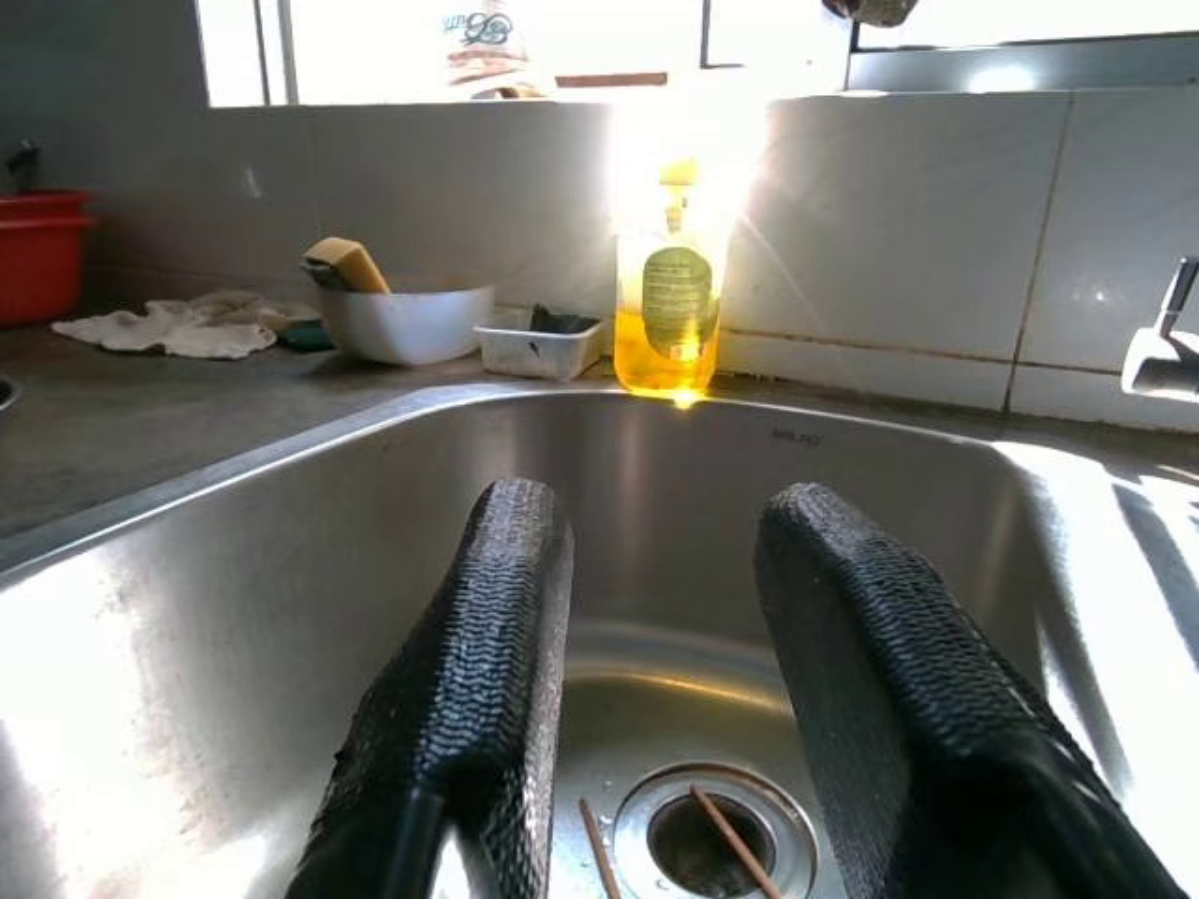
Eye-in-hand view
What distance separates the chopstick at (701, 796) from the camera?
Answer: 43.7 centimeters.
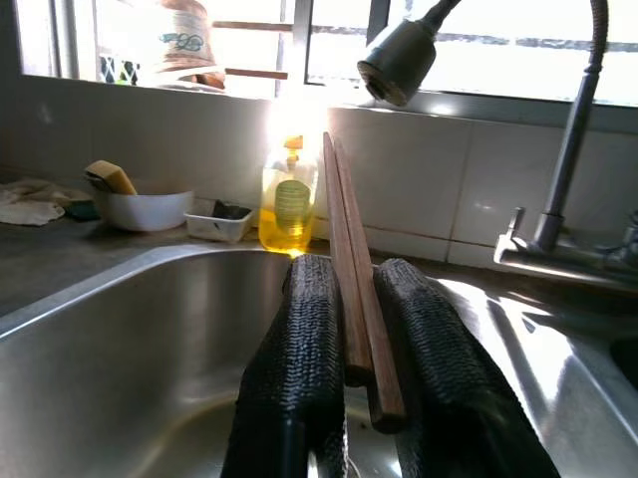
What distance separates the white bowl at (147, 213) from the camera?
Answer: 51.3 centimeters.
